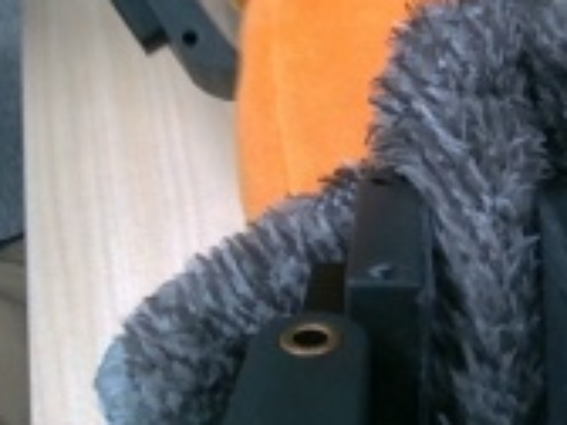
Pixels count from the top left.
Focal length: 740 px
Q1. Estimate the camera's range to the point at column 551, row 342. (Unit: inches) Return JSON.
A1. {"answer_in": 3}

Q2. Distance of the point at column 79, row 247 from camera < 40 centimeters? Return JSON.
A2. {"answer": true}

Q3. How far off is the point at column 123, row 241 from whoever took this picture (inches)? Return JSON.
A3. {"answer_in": 10}

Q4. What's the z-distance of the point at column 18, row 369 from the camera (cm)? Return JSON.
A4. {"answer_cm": 34}

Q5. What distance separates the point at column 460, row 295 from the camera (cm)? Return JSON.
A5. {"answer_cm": 8}

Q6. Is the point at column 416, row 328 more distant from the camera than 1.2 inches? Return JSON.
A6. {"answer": true}

